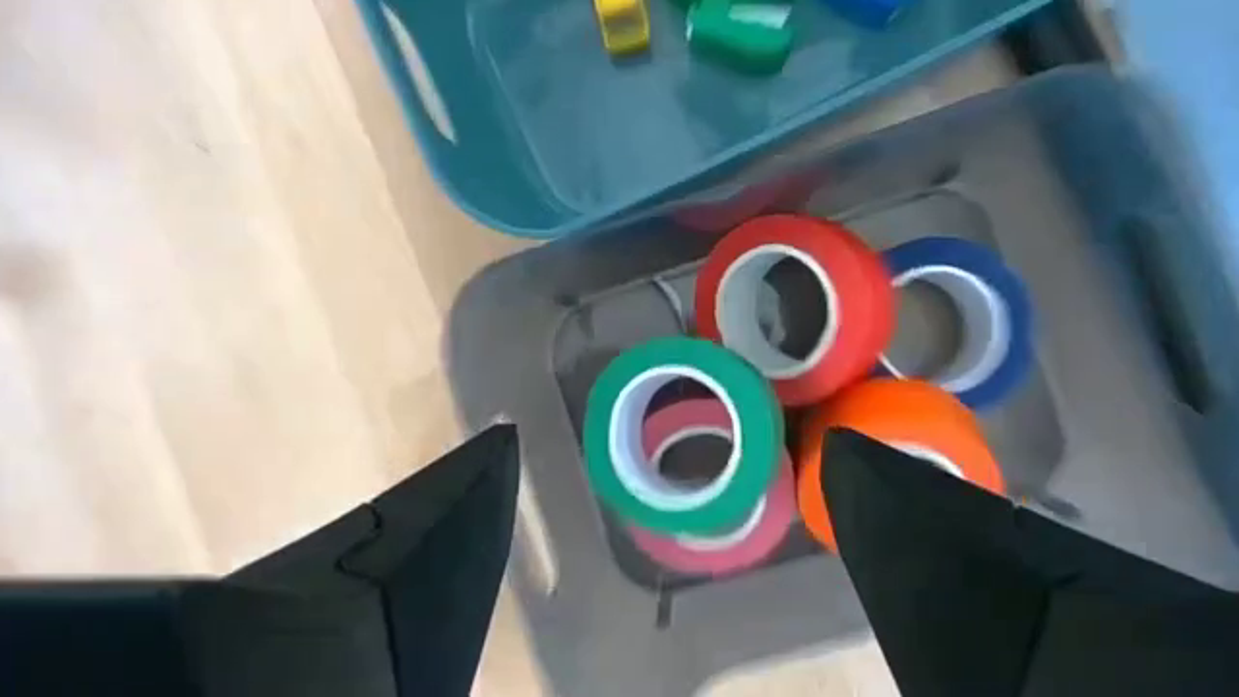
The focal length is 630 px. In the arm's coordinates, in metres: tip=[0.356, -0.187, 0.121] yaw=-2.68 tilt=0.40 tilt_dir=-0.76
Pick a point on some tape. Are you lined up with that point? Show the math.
Tape: at (668, 506)
Going straight down, the gripper lands at: (693, 405)
Gap right in the image ≈ -0.007 m
Gap up in the image ≈ -0.029 m
Image right, in the arm's axes = (cos(yaw), sin(yaw)) = (cos(-2.68), sin(-2.68)) = (-0.895, -0.445)
Image up, in the arm's axes = (-sin(yaw), cos(yaw)) = (0.445, -0.895)
Move = gap right · image right + gap up · image up = -0.007 · (-0.895, -0.445) + (-0.029) · (0.445, -0.895) = (-0.007, 0.029) m
Goal = tip + move = (0.356, -0.187) + (-0.007, 0.029) = (0.349, -0.158) m
Distance to move = √((-0.007)² + 0.029²) = 0.030 m
Lined up (within 0.02 m)? 0.030 ≥ 0.02, so no
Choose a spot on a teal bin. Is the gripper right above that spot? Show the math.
Teal bin: at (574, 136)
Going straight down, the gripper lands at: (693, 405)
Gap right in the image ≈ -0.049 m
Gap up in the image ≈ 0.102 m
Image right, in the arm's axes = (cos(yaw), sin(yaw)) = (cos(-2.68), sin(-2.68)) = (-0.895, -0.445)
Image up, in the arm's axes = (-sin(yaw), cos(yaw)) = (0.445, -0.895)
Move = gap right · image right + gap up · image up = -0.049 · (-0.895, -0.445) + 0.102 · (0.445, -0.895) = (0.089, -0.069) m
Goal = tip + move = (0.356, -0.187) + (0.089, -0.069) = (0.445, -0.256) m
Distance to move = √(0.089² + (-0.069)²) = 0.113 m
Lined up (within 0.02 m)? 0.113 ≥ 0.02, so no
